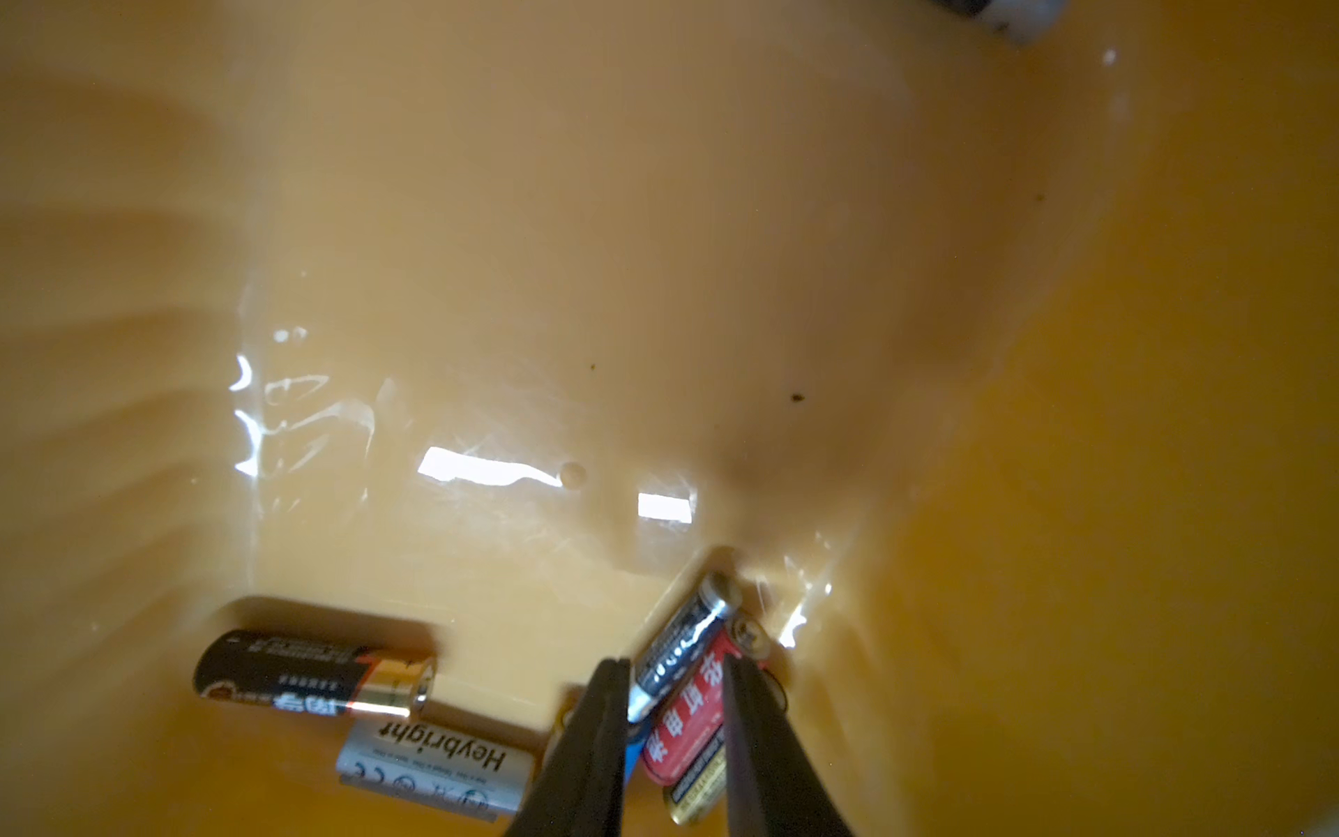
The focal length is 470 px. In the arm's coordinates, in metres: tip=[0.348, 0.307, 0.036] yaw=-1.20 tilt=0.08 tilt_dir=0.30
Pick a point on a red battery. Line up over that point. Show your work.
Red battery: at (685, 714)
Spot straight below the gripper: (670, 608)
Offset right in the picture: about 0.004 m
Offset up in the picture: about -0.025 m
Picture right, in the arm's axes = (cos(yaw), sin(yaw)) = (cos(-1.20), sin(-1.20)) = (0.362, -0.932)
Picture up, in the arm's axes = (-sin(yaw), cos(yaw)) = (0.932, 0.362)
Move = offset right * picture right + offset up * picture up = 0.004 * (0.362, -0.932) + (-0.025) * (0.932, 0.362) = (-0.022, -0.013) m
Target = tip + move = (0.348, 0.307) + (-0.022, -0.013) = (0.326, 0.294) m
Distance to move = sqrt((-0.022)^2 + (-0.013)^2) = 0.026 m
Lined up to begin with (within 0.02 m)? 0.026 >= 0.02, so no
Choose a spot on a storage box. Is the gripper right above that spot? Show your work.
Storage box: at (653, 289)
Spot straight below the gripper: (670, 608)
Offset right in the picture: about -0.004 m
Offset up in the picture: about 0.070 m
Picture right, in the arm's axes = (cos(yaw), sin(yaw)) = (cos(-1.20), sin(-1.20)) = (0.362, -0.932)
Picture up, in the arm's axes = (-sin(yaw), cos(yaw)) = (0.932, 0.362)
Move = offset right * picture right + offset up * picture up = -0.004 * (0.362, -0.932) + 0.070 * (0.932, 0.362) = (0.064, 0.029) m
Target = tip + move = (0.348, 0.307) + (0.064, 0.029) = (0.412, 0.336) m
Distance to move = sqrt(0.064^2 + 0.029^2) = 0.070 m
Lined up (within 0.02 m)? 0.070 >= 0.02, so no
